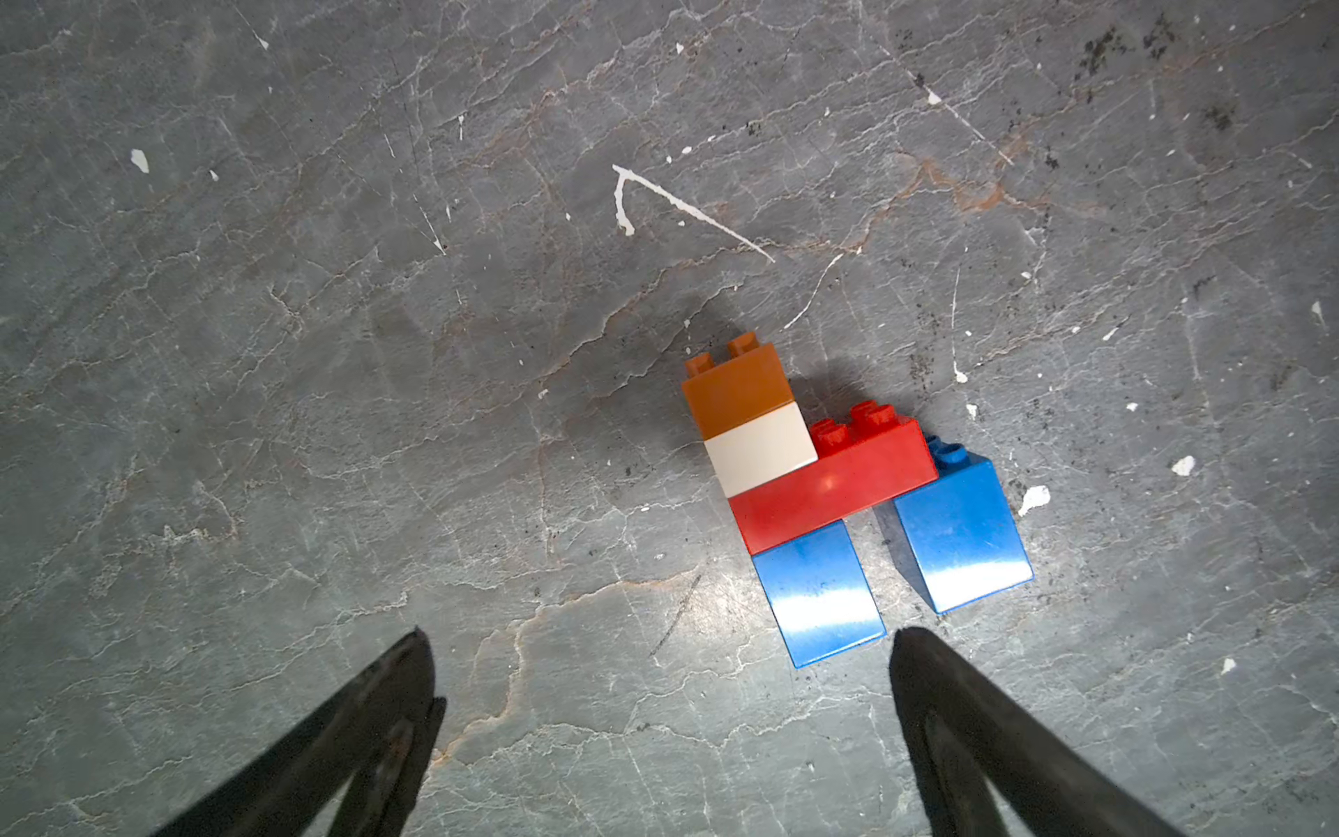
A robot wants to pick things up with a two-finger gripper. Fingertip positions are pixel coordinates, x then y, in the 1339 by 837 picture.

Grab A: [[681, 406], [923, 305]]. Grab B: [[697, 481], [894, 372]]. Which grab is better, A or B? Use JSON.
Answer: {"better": "B", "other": "off_balance"}

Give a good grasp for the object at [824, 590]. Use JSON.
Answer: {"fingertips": [[722, 518], [964, 428]]}

